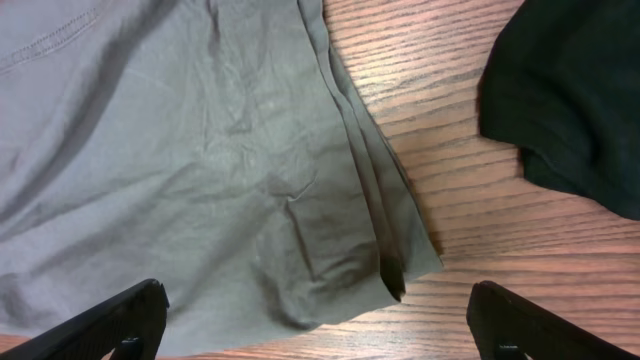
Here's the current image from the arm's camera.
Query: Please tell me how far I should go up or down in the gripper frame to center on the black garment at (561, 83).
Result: 47 millimeters up
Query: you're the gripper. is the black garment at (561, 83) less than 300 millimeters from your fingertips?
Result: yep
